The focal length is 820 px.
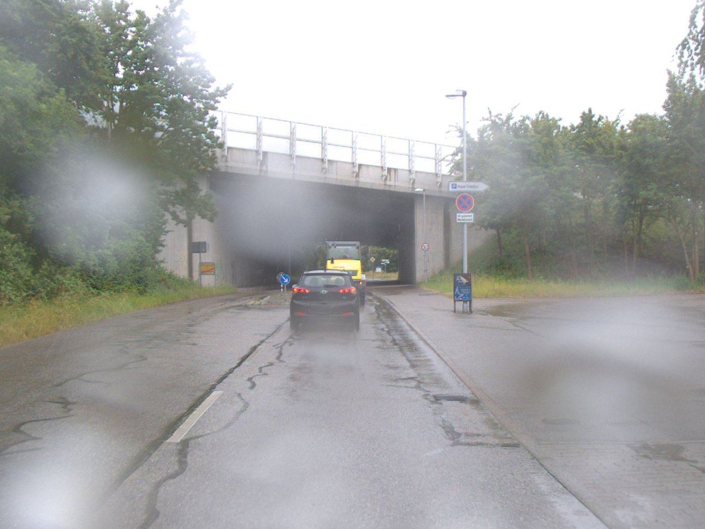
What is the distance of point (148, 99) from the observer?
125 ft

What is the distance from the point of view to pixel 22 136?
21125mm

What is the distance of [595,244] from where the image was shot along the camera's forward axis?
61.8 metres

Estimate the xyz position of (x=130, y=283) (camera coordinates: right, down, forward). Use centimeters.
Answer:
(-896, 72, 3318)

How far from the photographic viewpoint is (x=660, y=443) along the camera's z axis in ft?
23.4

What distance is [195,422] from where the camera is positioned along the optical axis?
8013mm

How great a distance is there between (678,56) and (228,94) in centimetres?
3450

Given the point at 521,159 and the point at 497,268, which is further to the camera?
the point at 497,268

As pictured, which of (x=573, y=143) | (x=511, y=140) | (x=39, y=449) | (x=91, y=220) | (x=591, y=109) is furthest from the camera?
(x=573, y=143)

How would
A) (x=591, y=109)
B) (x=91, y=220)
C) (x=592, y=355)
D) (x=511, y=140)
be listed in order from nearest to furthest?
(x=592, y=355)
(x=91, y=220)
(x=511, y=140)
(x=591, y=109)

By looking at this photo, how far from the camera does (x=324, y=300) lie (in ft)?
64.4

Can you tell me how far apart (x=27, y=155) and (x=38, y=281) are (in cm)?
319

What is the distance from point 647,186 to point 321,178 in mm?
23951

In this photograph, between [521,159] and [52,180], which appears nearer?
[52,180]

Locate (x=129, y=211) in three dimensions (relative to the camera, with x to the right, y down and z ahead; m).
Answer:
(-9.30, -2.09, 34.23)

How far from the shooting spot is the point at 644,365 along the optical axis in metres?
13.1

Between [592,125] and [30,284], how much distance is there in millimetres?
37959

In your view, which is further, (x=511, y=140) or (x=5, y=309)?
(x=511, y=140)

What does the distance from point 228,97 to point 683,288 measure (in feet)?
81.6

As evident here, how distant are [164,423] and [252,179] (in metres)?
49.2

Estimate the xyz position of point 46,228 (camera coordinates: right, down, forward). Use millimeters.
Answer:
(-8549, -960, 22939)

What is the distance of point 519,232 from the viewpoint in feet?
179

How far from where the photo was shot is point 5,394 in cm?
980
